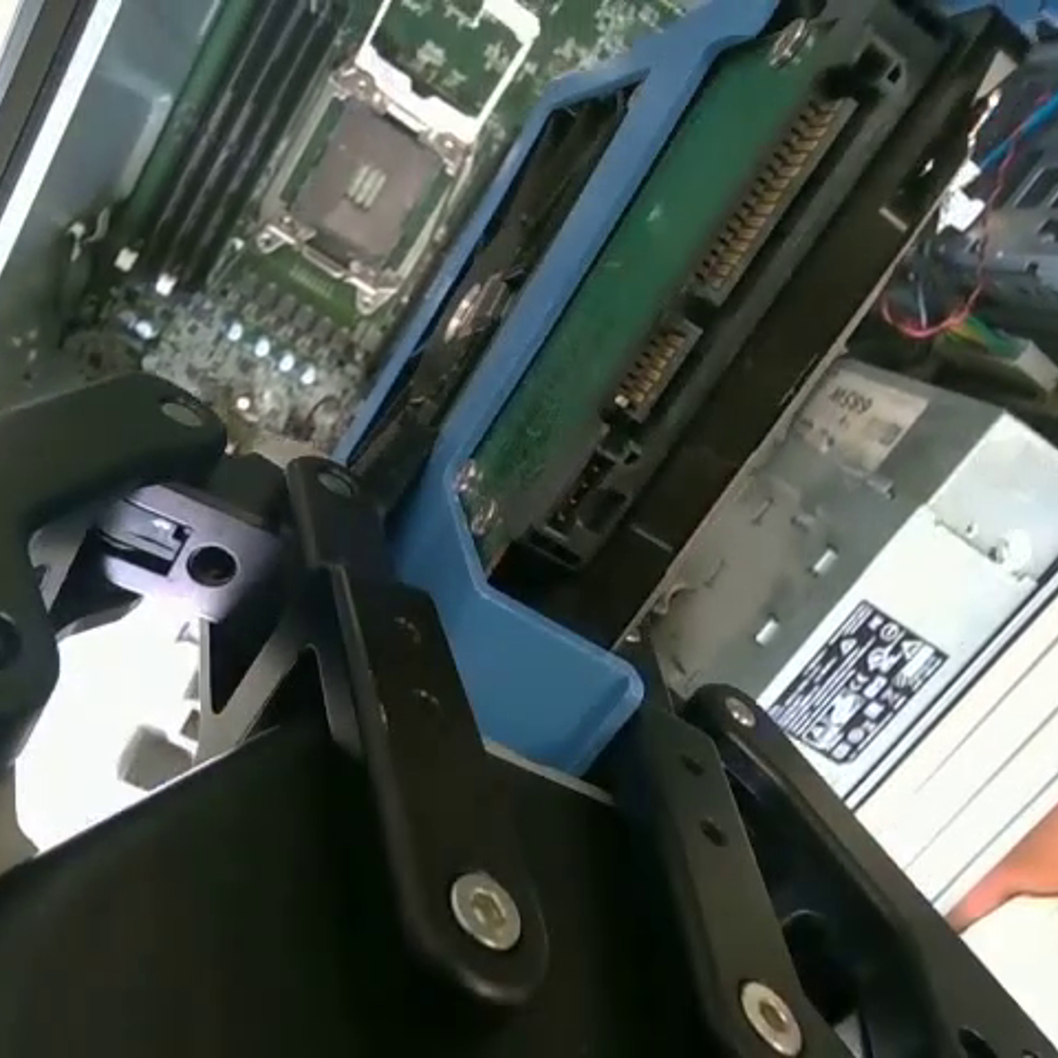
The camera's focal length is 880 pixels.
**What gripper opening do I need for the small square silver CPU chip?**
2.0 in

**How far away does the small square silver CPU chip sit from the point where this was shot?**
16.7 in

